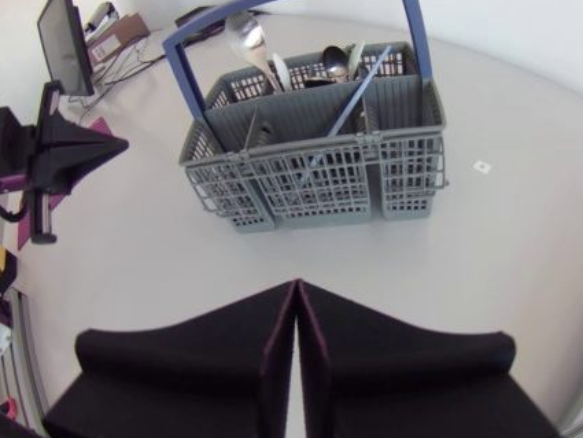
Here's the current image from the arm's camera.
Find the depth of point (384, 242). Use a full sentence.
Answer:
Point (384, 242) lies at roughly 11.5 inches from the camera.
Compute the norm of the vector from point (487, 243) to point (172, 238). Use a full sentence.
Answer:
Measured point to point, point (487, 243) and point (172, 238) are 14.0 inches apart.
What's the camera depth reading for point (487, 243)? Use a full sentence.
Answer:
From the viewpoint of this photo, point (487, 243) is 10.0 inches away.
Which is closer to where the photo was taken from, point (129, 74) or point (73, 250)? Use a full sentence.
Answer:
In this photo, of point (129, 74) and point (73, 250), the one closer to the camera is point (73, 250).
